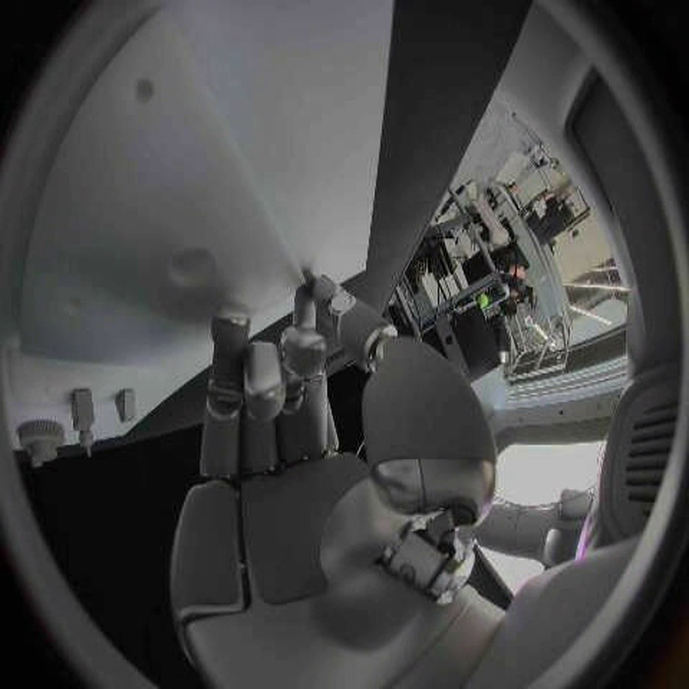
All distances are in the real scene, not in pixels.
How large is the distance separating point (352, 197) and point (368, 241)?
52mm

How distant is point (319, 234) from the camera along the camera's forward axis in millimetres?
97

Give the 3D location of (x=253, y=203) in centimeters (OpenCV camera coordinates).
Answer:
(-3.1, -4.0, 5.8)

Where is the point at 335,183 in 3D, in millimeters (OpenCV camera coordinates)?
(-2, -55, 72)

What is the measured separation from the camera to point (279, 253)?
0.299 ft

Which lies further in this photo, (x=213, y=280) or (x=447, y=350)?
(x=447, y=350)

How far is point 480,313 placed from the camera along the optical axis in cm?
96.8

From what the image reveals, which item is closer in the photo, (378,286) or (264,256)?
(264,256)

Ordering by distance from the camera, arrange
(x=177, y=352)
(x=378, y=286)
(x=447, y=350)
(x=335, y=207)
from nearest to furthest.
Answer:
(x=335, y=207) < (x=177, y=352) < (x=378, y=286) < (x=447, y=350)

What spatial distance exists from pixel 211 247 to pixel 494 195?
8.339 ft

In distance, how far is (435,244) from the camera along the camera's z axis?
0.930m

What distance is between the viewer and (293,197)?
6.7 cm

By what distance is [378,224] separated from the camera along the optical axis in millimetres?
121

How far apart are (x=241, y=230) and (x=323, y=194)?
0.119ft

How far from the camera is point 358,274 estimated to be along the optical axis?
0.178 metres

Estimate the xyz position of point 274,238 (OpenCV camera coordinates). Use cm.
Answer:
(-3.0, -3.8, 8.1)

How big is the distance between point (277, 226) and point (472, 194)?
2057 mm

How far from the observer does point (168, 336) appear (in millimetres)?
86

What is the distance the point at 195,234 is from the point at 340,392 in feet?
10.173

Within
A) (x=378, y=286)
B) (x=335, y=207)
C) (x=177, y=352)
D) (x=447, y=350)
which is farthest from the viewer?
(x=447, y=350)

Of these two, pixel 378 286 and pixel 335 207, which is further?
pixel 378 286

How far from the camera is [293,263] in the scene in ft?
0.348

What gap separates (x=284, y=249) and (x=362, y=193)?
1.79 inches
